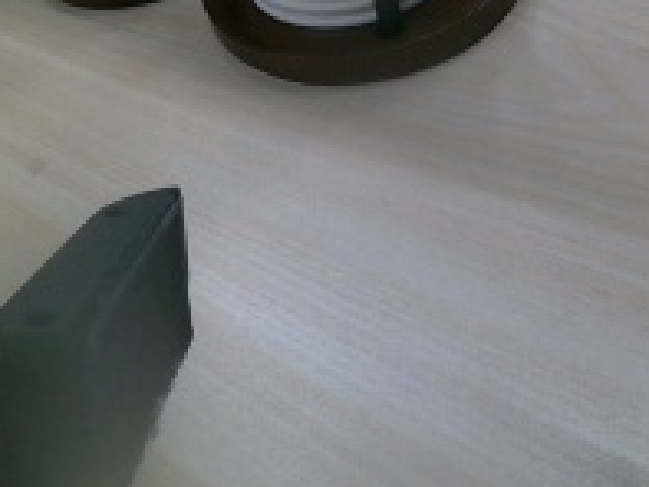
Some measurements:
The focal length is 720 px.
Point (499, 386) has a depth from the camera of 14.7 cm.
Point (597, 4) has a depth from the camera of 20.0 cm.
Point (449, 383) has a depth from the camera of 15.0 cm.
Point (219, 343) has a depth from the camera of 16.9 cm.
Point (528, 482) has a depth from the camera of 13.6 cm.
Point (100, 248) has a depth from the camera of 8.5 cm.
